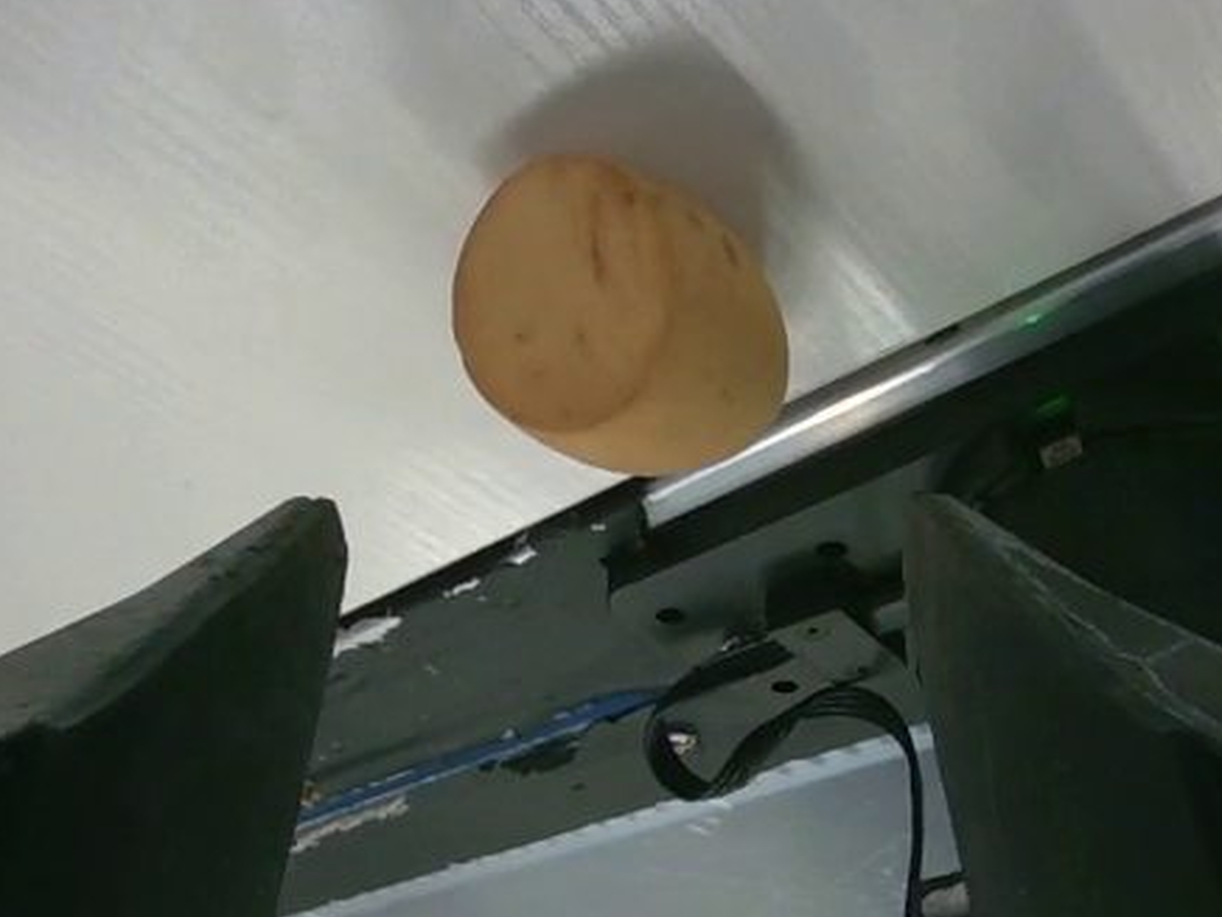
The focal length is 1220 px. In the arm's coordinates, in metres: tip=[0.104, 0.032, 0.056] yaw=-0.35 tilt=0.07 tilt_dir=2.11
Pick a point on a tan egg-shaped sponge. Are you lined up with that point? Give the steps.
Tan egg-shaped sponge: at (620, 337)
Going straight down, the gripper lands at: (621, 428)
Offset right in the picture ~ -0.001 m
Offset up in the picture ~ 0.010 m
Picture right, in the arm's axes = (cos(yaw), sin(yaw)) = (cos(-0.35), sin(-0.35)) = (0.939, -0.343)
Picture up, in the arm's axes = (-sin(yaw), cos(yaw)) = (0.343, 0.939)
Move = offset right * picture right + offset up * picture up = -0.001 * (0.939, -0.343) + 0.010 * (0.343, 0.939) = (0.002, 0.010) m
New position = tip + move = (0.104, 0.032) + (0.002, 0.010) = (0.106, 0.042) m
Length of the move = sqrt(0.002**2 + 0.010**2) = 0.010 m
Lined up (within 0.02 m)? 0.010 < 0.02, so yes
